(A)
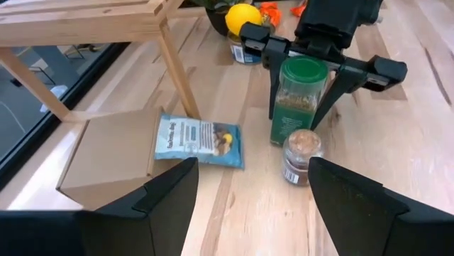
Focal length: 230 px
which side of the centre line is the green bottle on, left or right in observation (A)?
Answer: right
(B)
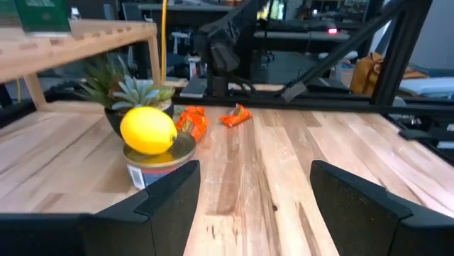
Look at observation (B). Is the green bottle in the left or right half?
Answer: left
